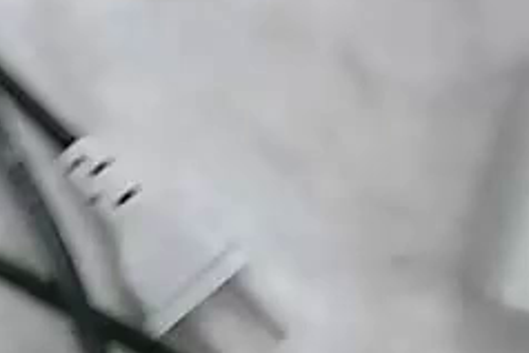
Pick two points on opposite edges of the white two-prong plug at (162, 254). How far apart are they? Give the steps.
Real size ≈ 2.0 cm
Opposite edges: (120, 279), (213, 225)
Size in pixels = sqrt((213 - 120)^2 + (279 - 225)^2) = 108 px
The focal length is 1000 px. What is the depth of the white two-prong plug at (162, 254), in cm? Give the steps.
Depth = focal length * real size / size in pixels = 1000 * 2.0 / 108 = 18.5 cm
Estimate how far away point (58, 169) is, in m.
0.190
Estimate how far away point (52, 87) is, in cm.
18.9
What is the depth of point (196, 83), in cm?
18.5
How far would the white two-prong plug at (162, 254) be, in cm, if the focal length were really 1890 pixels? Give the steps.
Depth = focal length * real size / size in pixels = 1890 * 2.0 / 108 = 35.0 cm
